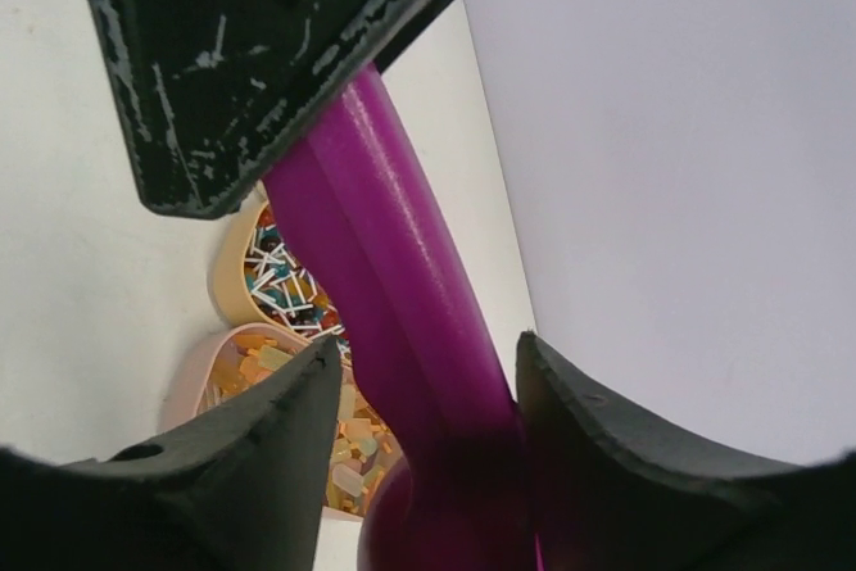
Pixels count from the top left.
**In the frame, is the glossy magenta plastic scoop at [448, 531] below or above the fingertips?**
below

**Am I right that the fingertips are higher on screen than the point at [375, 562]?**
yes

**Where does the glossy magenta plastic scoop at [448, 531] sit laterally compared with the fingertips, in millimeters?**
4 millimeters to the right

